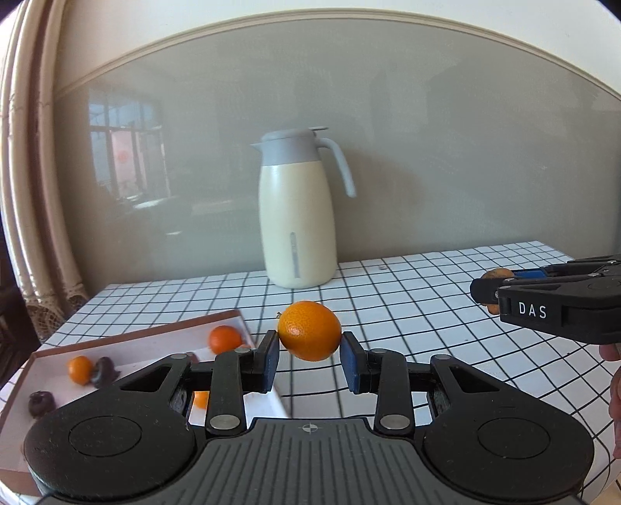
Operator: For the box @ (x=128, y=338) and the orange @ (x=309, y=331), whose distance to the camera is larger?
Robot: Between the box @ (x=128, y=338) and the orange @ (x=309, y=331), the one lying at greater depth is the box.
Operator: How much distance lies between the table @ (x=427, y=311) and the box @ (x=128, y=338), point to point?
Robot: The vector from the table @ (x=427, y=311) to the box @ (x=128, y=338) has a length of 42.8 cm.
Operator: What's the additional depth of the spot at pixel (x=270, y=256) compared with the table @ (x=427, y=311)?
Robot: The depth of the spot at pixel (x=270, y=256) minus the depth of the table @ (x=427, y=311) comes out to 10.7 cm.
Operator: Work out how far the spot at pixel (x=157, y=79) is from the camera's viewpoint.
Robot: From where the picture was taken, the spot at pixel (x=157, y=79) is about 48.8 cm away.
